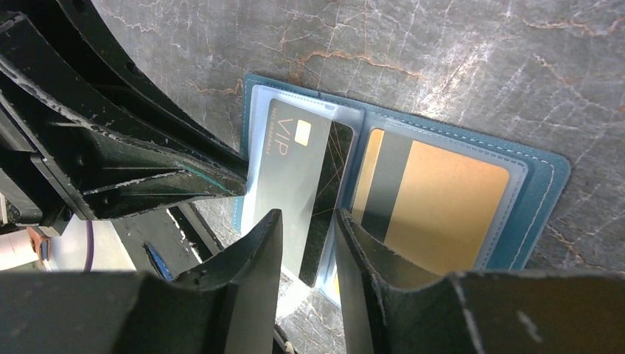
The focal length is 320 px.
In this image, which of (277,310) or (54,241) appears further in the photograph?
(54,241)

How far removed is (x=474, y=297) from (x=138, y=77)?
0.572 feet

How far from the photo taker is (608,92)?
9.2 centimetres

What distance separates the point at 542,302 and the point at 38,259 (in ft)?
3.155

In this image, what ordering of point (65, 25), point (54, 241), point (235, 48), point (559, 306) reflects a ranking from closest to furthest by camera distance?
point (559, 306) → point (65, 25) → point (235, 48) → point (54, 241)

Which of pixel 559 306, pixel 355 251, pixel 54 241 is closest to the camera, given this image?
pixel 559 306

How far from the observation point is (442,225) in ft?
0.393

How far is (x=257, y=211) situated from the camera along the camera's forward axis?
0.186m

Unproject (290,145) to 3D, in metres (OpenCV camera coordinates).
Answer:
(-0.010, -0.016, 0.160)

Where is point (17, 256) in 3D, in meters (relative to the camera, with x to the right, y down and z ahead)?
(-0.651, 0.173, 0.699)

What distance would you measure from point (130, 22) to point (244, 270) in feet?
0.962

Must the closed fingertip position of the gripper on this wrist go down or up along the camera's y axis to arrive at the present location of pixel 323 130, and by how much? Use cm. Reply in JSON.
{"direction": "up", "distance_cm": 3.9}

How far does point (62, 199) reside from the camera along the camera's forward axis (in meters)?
0.158

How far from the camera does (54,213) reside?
0.506ft

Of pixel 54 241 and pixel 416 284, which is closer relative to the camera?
pixel 416 284

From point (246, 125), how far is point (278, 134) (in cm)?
4.1

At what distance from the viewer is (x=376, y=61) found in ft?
0.447

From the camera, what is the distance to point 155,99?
0.528 feet

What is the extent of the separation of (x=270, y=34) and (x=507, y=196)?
5.47 inches

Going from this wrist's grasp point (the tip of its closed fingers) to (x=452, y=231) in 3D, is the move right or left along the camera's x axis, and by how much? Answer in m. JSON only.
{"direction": "right", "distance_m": 0.054}

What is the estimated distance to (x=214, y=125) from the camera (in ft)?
0.720

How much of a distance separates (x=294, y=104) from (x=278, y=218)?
0.188 ft

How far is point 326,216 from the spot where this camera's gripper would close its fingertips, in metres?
0.009

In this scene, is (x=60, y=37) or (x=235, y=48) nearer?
(x=60, y=37)

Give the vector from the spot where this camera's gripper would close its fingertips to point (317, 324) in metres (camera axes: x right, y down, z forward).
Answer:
(0.005, 0.068, 0.035)

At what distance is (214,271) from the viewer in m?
0.077

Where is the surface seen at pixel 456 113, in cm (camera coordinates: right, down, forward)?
(5.5, -2.4, 11.9)
